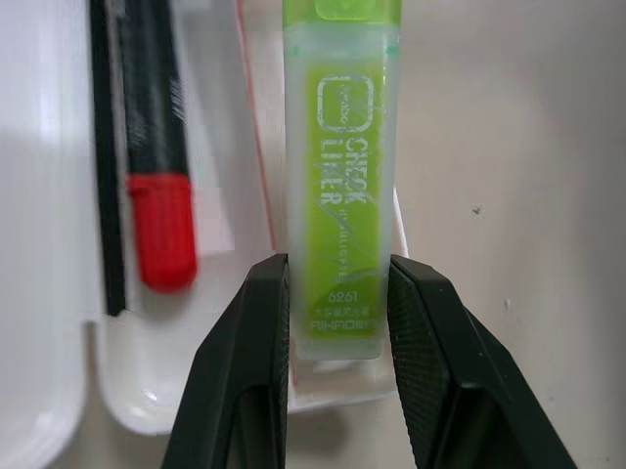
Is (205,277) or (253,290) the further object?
(205,277)

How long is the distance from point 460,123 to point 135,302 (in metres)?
0.127

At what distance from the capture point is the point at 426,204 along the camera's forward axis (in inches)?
5.26

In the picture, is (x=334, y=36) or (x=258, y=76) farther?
(x=258, y=76)

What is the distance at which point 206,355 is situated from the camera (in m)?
0.068

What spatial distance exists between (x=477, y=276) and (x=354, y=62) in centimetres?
8.3

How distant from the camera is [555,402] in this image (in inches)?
4.81

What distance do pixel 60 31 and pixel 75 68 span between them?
0.043ft

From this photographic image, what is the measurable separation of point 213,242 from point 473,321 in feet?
0.274

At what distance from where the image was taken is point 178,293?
12.1 centimetres

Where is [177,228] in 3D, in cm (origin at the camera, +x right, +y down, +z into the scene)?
(-4.0, -0.2, 11.4)

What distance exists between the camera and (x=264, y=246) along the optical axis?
0.119m

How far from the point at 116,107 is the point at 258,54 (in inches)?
2.07

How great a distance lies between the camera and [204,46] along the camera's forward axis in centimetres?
13.9

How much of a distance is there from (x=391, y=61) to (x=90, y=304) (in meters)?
0.103

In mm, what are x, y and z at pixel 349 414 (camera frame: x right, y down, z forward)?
(11, 53, 112)

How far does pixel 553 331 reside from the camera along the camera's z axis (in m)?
0.127

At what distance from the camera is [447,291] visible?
76mm

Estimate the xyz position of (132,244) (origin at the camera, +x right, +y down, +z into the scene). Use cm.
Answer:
(-5.5, 0.3, 11.7)

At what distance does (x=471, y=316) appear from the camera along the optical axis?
2.78 inches
